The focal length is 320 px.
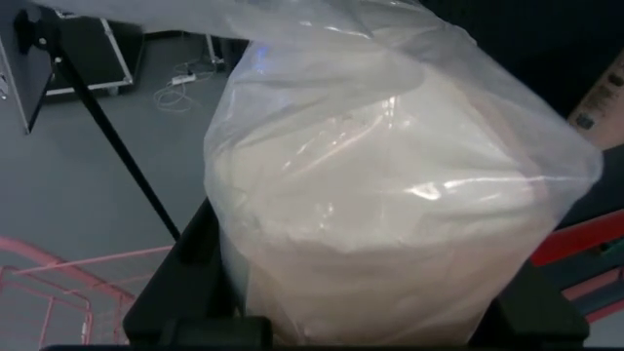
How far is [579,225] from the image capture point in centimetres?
42.8

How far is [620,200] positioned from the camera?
0.455 meters

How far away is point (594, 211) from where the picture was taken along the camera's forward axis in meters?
0.438

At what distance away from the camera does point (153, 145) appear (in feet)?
6.434

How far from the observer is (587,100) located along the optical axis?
531 mm
